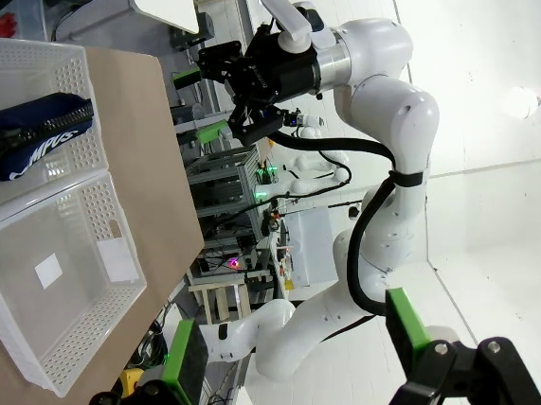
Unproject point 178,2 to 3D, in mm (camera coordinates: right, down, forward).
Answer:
(-350, -764, 1125)

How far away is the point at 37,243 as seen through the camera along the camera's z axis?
17.63 inches

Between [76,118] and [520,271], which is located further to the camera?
[520,271]

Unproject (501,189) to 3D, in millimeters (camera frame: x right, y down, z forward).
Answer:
(2613, -167, 3286)

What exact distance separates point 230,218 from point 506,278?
2.744m

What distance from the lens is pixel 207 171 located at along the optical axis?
2317mm

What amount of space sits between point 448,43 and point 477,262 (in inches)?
93.35

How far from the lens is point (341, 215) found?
339.3 centimetres

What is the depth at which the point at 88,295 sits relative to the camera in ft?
1.746

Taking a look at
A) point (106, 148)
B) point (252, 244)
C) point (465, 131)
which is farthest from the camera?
point (465, 131)

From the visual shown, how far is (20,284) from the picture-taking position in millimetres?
387

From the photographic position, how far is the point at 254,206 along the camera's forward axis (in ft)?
7.272

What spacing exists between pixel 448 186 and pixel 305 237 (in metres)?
2.174

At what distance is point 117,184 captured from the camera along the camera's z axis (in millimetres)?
631

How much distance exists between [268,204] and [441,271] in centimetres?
217.1

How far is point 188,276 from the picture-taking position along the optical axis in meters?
2.190

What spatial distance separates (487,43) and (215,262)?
3524 millimetres

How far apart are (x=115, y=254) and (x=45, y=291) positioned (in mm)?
142

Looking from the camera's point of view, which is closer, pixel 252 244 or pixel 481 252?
pixel 252 244

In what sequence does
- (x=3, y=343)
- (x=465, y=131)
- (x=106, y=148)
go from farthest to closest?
1. (x=465, y=131)
2. (x=106, y=148)
3. (x=3, y=343)

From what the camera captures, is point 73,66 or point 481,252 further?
point 481,252

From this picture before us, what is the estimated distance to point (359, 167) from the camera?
3440 mm

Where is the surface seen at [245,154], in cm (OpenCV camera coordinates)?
(-17.5, -34.1, 242.4)
